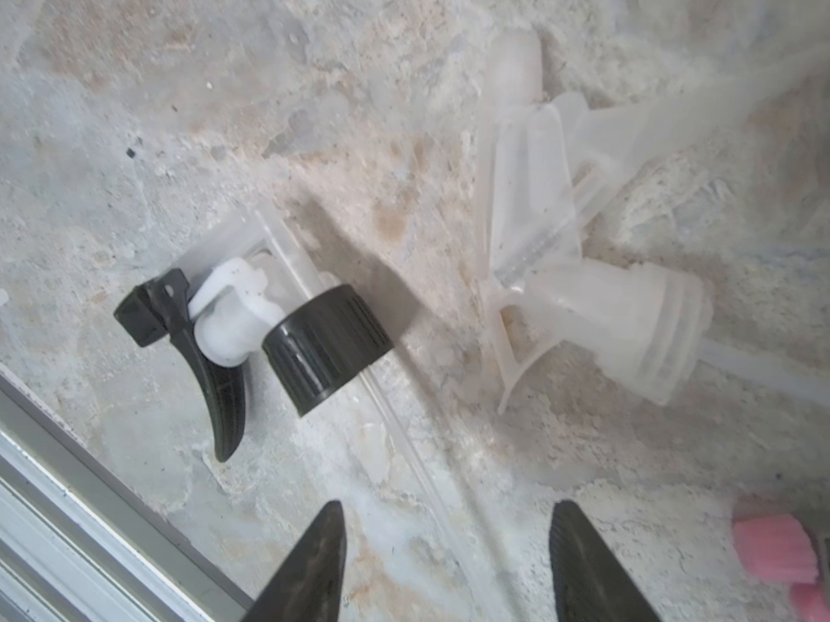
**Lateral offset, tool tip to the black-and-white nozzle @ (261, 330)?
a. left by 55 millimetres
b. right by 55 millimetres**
a. left by 55 millimetres

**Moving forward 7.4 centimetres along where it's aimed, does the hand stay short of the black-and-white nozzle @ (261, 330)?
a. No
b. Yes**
a. No

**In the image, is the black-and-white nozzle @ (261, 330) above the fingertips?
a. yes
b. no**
a. yes

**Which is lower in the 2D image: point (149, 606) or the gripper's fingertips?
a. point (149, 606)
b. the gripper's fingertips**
a. point (149, 606)

